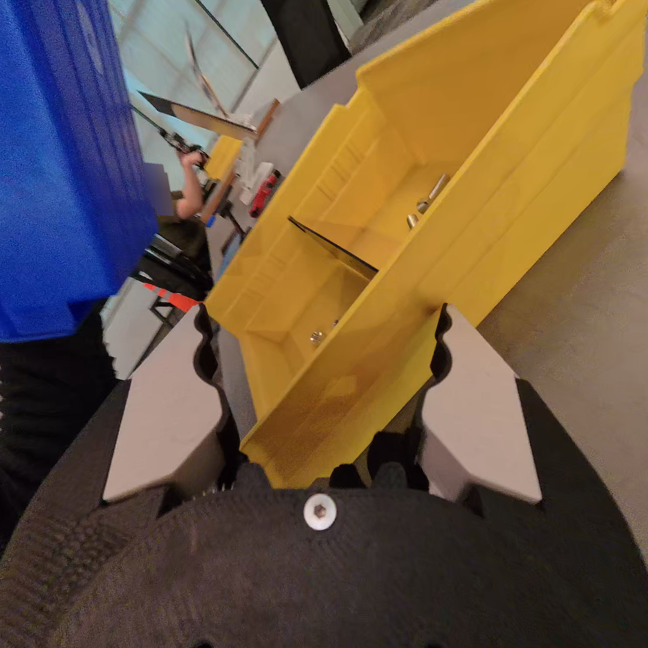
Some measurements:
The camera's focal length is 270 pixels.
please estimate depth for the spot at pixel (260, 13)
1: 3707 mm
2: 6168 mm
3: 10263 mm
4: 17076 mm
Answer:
1
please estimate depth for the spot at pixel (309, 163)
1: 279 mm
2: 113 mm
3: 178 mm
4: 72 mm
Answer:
1
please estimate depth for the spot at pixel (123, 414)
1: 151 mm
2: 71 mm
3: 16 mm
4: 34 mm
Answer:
2
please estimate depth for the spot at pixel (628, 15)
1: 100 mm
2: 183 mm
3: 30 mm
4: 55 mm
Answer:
1
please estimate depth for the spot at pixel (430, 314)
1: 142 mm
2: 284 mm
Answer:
1
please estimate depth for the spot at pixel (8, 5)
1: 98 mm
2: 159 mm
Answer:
1
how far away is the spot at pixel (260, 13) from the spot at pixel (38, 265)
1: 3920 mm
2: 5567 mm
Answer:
2
